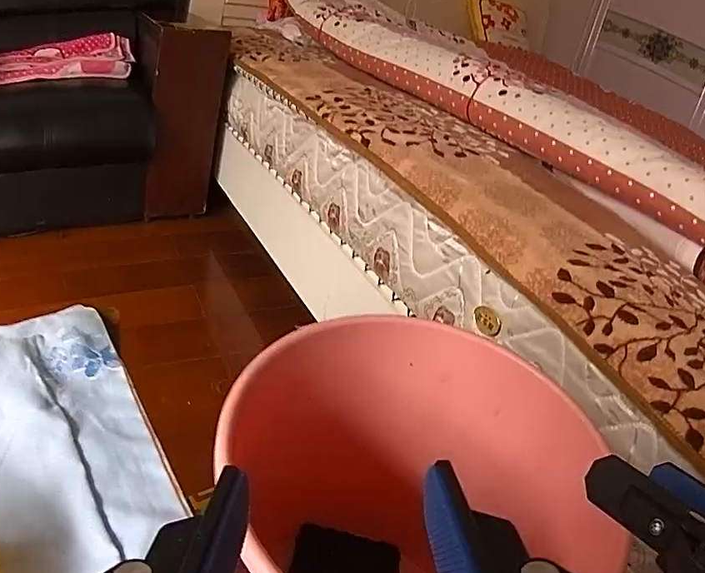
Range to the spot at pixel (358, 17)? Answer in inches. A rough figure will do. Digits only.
51
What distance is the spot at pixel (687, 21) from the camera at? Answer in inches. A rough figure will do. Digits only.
83
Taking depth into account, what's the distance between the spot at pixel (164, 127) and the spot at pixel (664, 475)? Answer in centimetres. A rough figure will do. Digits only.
128
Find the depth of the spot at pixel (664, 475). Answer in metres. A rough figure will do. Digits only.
0.18
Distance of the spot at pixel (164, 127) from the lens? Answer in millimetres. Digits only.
1194
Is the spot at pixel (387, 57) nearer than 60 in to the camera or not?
Yes
